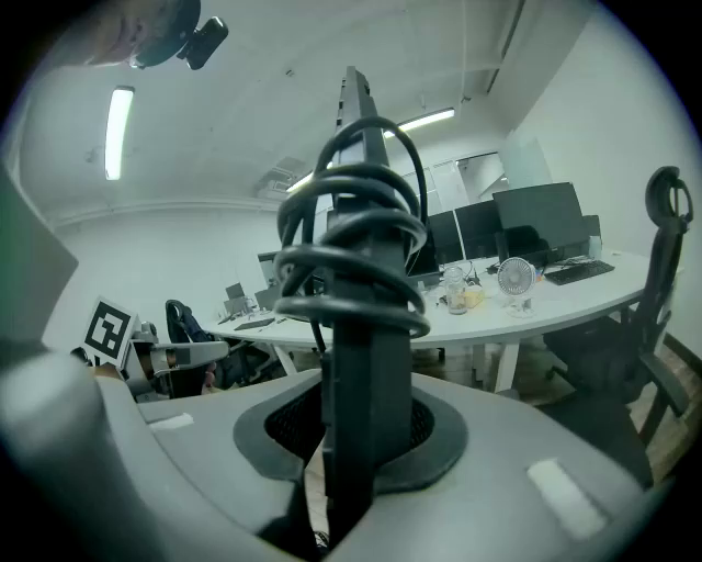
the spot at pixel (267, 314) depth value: 162 cm
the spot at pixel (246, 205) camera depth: 287 cm
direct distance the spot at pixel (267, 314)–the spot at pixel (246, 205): 261 cm
